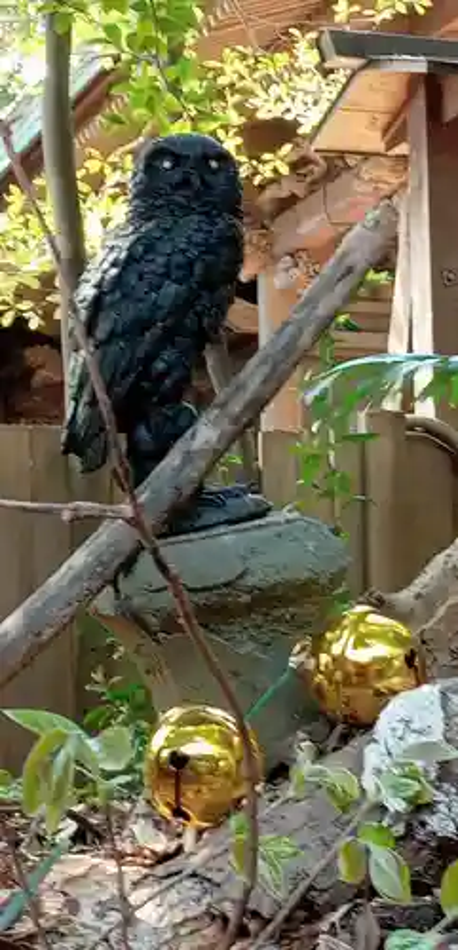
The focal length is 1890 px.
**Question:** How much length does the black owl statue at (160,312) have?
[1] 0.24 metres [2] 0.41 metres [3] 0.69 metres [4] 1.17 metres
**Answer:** [2] 0.41 metres

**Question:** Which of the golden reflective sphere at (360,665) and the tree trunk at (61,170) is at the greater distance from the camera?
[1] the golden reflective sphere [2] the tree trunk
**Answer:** [2] the tree trunk

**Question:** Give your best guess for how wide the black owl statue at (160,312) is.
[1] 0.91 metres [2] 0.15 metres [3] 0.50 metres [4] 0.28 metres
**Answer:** [2] 0.15 metres

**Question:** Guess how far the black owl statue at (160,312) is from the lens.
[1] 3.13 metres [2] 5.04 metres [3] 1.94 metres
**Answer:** [3] 1.94 metres

